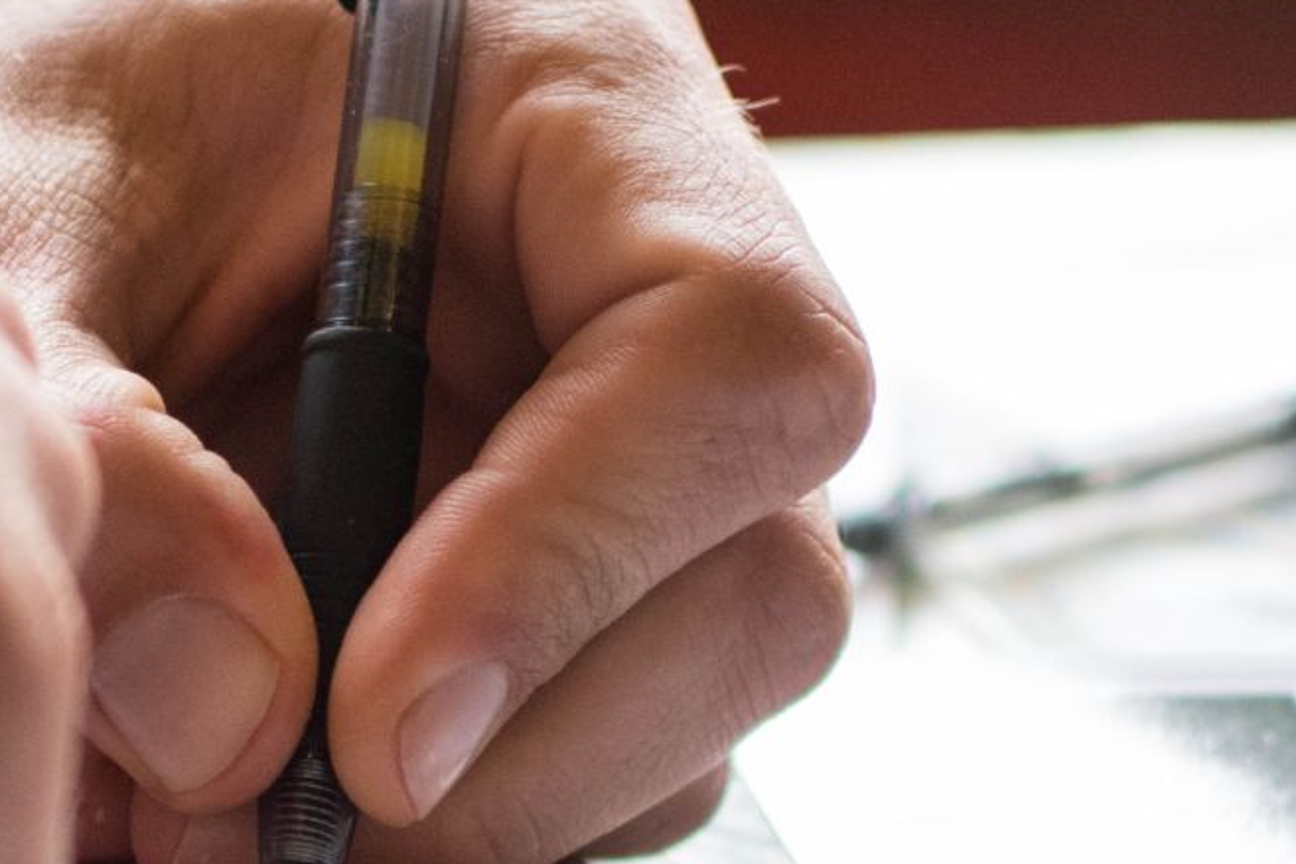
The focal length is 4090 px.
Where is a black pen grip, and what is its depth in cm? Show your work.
Position in the image: (352, 470)
Endpoints: (310, 717), (371, 330)
Size in the image = √((371 − 310)² + (717 − 330)²) = 392 px
Actual size ≈ 3.4 cm
Depth = focal length × actual size ÷ size in the image = 4090 × 3.4 ÷ 392 = 35.5 cm
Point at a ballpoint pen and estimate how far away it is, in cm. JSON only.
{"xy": [1131, 462], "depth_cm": 49.3}
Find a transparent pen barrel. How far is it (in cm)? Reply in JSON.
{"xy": [405, 56], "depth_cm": 36.6}
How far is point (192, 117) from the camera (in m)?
0.382
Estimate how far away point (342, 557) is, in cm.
35.0
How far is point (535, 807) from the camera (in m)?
0.355
